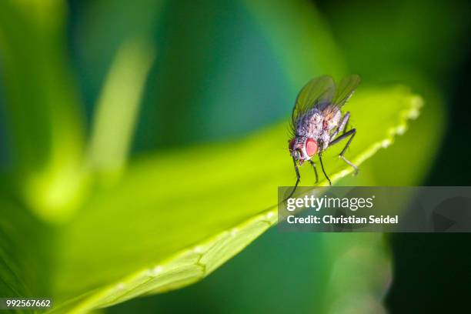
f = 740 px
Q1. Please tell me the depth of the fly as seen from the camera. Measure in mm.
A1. about 50 mm

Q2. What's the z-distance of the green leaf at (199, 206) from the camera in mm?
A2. about 43 mm

